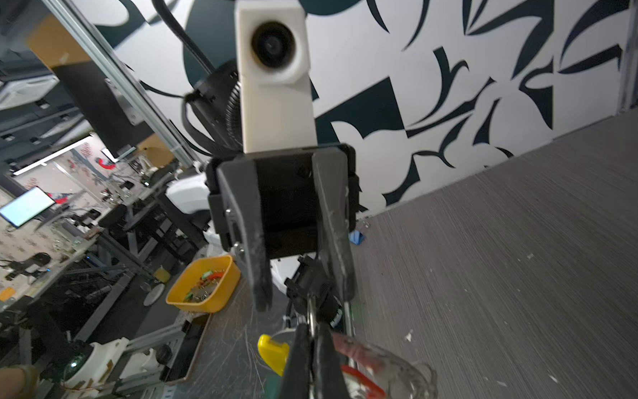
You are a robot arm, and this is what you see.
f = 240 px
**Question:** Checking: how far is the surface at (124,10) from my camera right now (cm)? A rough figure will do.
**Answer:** 49

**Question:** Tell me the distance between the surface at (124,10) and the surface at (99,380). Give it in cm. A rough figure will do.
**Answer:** 90

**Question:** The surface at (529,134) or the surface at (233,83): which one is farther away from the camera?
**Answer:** surface at (529,134)

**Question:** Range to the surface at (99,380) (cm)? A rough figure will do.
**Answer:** 67

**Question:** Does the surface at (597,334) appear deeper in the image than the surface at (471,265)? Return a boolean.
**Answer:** false

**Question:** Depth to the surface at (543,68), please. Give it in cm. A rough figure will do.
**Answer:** 56

